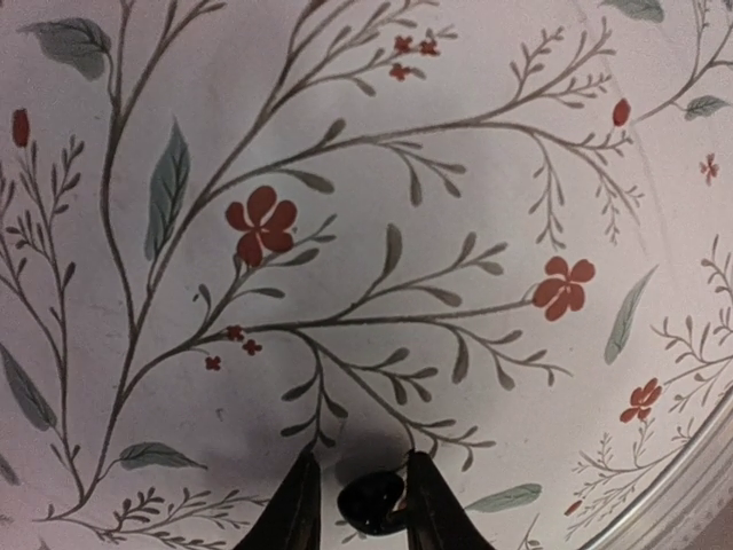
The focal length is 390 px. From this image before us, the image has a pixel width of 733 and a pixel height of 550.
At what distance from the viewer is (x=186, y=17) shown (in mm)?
64

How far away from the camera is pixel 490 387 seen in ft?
0.309

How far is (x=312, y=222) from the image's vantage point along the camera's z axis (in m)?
0.078

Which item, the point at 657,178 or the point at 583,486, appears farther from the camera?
the point at 583,486

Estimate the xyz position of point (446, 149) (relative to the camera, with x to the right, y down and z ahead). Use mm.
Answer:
(17, -25, 78)

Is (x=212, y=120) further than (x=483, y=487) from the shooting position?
No

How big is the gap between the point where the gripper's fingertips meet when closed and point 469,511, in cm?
4.5

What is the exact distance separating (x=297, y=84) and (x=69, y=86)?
0.175 ft

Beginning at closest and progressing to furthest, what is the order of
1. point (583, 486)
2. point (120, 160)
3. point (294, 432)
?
1. point (120, 160)
2. point (294, 432)
3. point (583, 486)

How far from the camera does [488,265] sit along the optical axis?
8.5cm

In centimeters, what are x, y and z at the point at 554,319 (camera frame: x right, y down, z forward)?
(4.9, 1.3, 9.1)

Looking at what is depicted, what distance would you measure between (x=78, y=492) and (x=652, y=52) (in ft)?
0.719

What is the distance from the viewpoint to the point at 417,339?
8.8 cm

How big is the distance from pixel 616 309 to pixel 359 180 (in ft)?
0.261

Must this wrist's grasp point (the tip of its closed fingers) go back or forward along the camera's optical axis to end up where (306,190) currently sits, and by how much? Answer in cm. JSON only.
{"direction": "back", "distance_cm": 1.7}

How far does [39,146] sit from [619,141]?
5.55 inches

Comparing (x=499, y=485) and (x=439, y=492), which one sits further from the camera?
(x=499, y=485)

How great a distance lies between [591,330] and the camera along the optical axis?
0.309 ft

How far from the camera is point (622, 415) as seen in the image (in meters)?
0.105

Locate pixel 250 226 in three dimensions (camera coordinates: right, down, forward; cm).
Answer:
(-2.3, -0.9, 7.7)

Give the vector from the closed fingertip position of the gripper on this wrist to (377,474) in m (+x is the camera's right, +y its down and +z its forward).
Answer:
(0.003, 0.003, 0.001)

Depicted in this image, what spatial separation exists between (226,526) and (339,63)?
12.9 cm

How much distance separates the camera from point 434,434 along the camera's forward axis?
0.096 metres

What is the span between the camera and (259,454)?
0.091 m

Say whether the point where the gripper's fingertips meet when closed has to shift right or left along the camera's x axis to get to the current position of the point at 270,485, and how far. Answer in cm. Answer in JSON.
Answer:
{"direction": "left", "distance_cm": 2.6}

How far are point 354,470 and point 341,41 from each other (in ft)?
0.339

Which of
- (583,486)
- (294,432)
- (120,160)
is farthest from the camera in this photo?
(583,486)
